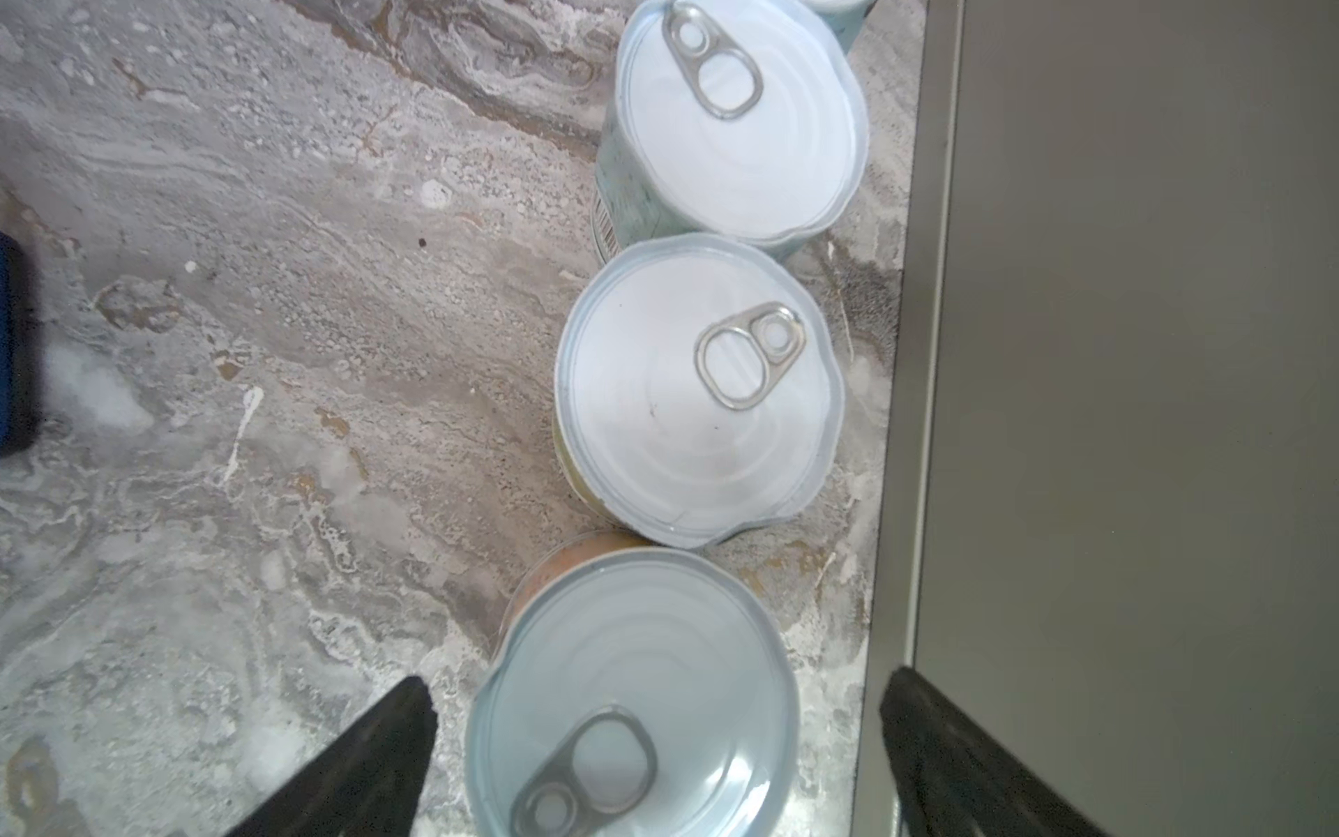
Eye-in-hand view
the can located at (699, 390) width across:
7.5 cm
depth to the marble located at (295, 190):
15.7 cm
